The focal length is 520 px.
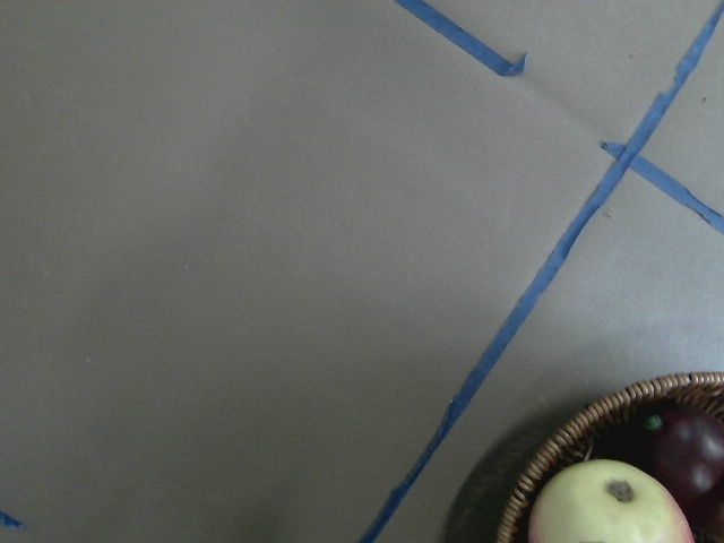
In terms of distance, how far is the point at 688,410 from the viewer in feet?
0.96

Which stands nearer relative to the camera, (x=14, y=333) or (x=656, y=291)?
(x=14, y=333)

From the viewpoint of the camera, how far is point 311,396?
1.061 feet

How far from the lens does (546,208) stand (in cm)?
32.6

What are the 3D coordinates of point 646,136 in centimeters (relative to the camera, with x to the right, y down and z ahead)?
(17.7, -8.4, 32.7)

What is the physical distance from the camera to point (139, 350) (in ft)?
1.04

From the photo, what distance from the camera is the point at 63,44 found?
30.4 centimetres

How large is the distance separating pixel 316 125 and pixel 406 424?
193mm

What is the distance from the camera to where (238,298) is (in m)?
0.32

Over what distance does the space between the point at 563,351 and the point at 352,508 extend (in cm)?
16.6

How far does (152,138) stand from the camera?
0.31 m

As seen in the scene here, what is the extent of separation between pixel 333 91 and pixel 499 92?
0.333 ft

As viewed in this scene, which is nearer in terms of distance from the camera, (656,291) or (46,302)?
(46,302)

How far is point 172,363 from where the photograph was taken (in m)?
0.32

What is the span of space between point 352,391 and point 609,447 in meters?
0.16

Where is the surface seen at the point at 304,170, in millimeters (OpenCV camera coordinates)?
(-35, -60, 316)

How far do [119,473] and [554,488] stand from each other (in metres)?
0.26

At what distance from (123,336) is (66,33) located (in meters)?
0.18

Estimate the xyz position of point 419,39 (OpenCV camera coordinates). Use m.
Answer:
(0.034, -0.139, 0.316)

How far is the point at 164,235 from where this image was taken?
1.029 ft
